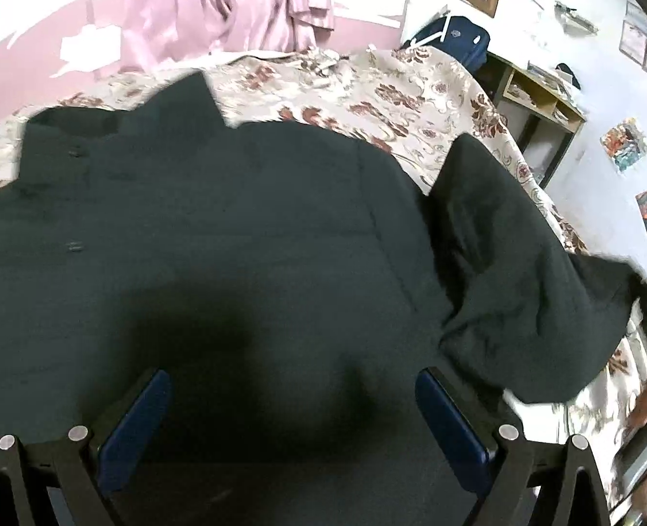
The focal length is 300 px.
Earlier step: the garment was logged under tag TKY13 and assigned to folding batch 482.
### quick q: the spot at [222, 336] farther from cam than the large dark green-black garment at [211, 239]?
no

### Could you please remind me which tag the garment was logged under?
The garment was logged under tag TKY13.

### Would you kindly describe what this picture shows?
A dark garment with a collar and a sleeve is spread over floral fabric, with two gripper fingers with blue pads at the bottom and a small wooden desk or shelf near a pale wall in the background.

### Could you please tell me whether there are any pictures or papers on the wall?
Yes, there are some on the wall at the right.

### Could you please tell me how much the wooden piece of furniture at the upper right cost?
Sorry, the photo can't tell me.

